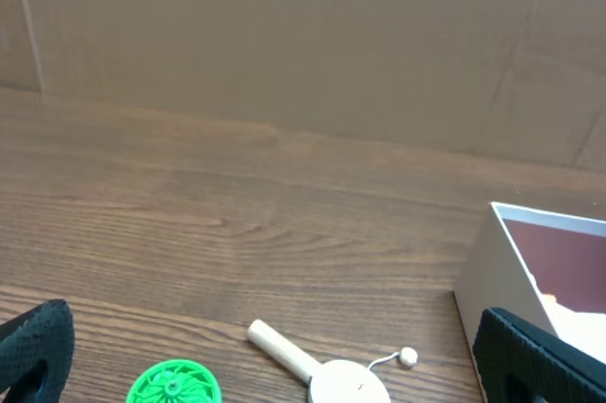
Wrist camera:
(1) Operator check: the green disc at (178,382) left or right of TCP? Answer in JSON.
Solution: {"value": "left"}
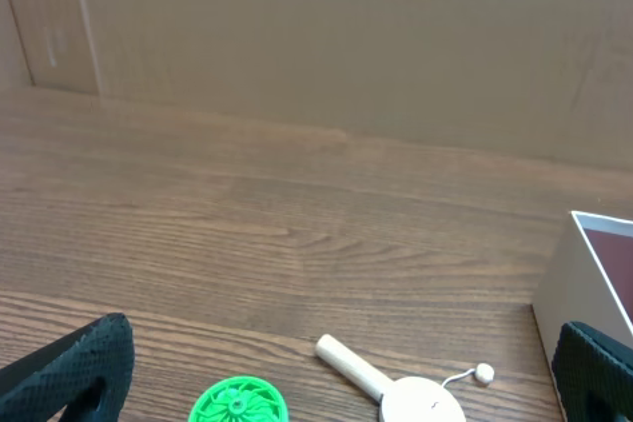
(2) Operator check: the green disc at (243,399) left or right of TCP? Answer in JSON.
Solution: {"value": "left"}
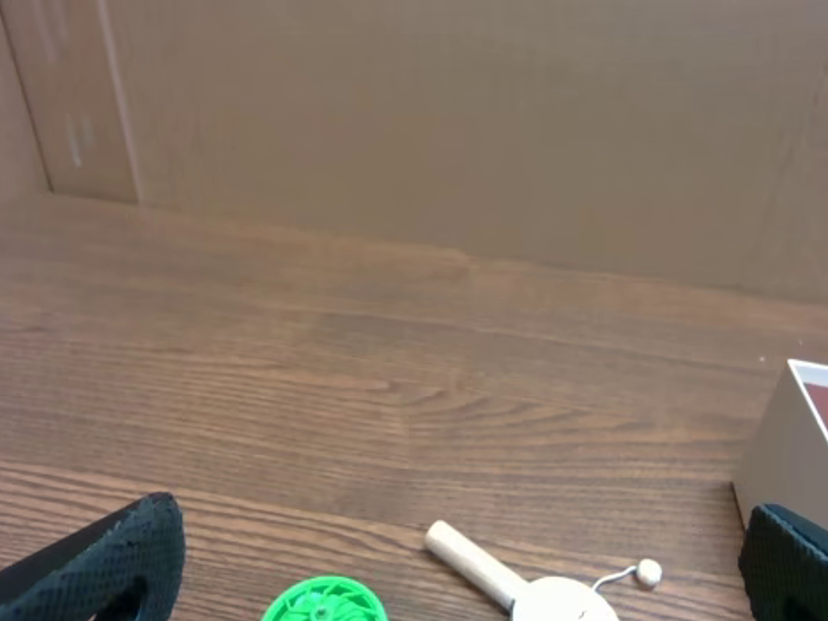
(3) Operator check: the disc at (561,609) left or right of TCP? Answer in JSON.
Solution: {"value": "right"}
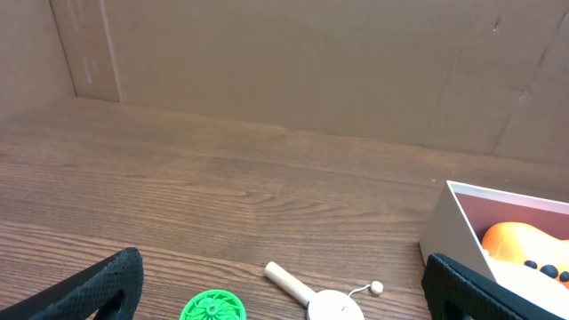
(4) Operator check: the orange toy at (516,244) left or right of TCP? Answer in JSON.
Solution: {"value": "right"}
